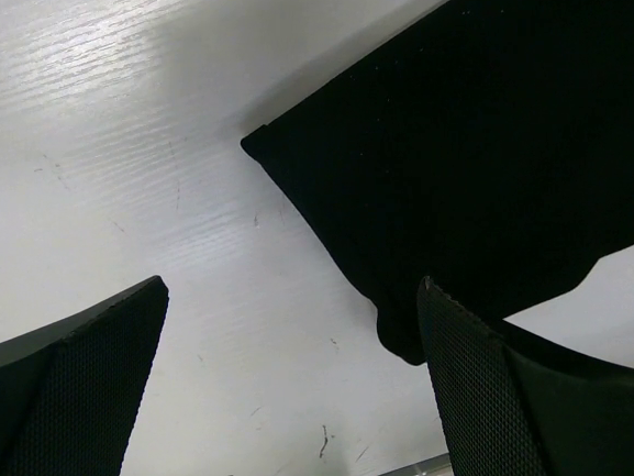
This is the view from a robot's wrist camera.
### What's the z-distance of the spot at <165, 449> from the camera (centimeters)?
That's 30.8 cm.

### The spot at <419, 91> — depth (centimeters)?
Depth: 19.6 cm.

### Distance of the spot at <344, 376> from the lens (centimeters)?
That's 29.8 cm.

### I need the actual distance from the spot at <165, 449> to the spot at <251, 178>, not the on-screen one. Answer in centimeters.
roughly 21.9 cm

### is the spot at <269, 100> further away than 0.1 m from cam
yep

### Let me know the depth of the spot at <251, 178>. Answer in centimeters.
Looks like 21.3 cm.

